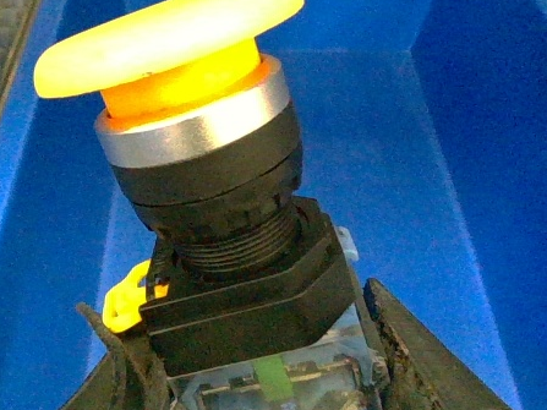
Question: Which one is less deep in the scene, the empty blue box located at column 431, row 130 or the yellow button located at column 198, row 130?
Answer: the yellow button

Question: Give me the depth of pixel column 350, row 71.
Answer: roughly 0.527 metres

Question: Pixel column 328, row 123 — depth?
Answer: roughly 0.484 metres

Question: what depth is pixel column 351, row 159 at
Answer: roughly 0.462 metres

Question: How far from the camera would you say pixel column 425, row 249 is?
Answer: roughly 0.415 metres

Question: Which is nearer to us in this shot, pixel column 264, row 316 or pixel column 470, row 229?
Answer: pixel column 264, row 316

